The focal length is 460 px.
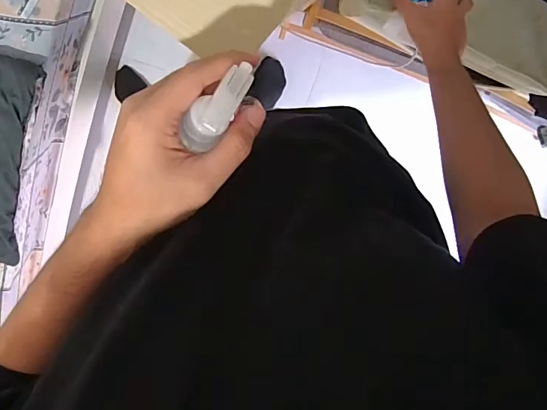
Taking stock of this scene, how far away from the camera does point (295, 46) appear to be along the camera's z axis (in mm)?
1303

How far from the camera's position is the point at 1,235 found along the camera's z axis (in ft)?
2.819

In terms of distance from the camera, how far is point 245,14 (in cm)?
33.0

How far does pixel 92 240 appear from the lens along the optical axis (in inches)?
11.88

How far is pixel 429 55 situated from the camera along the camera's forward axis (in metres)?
0.518

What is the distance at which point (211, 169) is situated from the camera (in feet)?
0.962

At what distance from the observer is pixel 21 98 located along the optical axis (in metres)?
0.736

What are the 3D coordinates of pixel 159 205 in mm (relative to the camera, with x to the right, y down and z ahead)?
(-74, 1, 291)

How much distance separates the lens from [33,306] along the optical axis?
1.071ft

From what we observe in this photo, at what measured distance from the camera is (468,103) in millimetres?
469
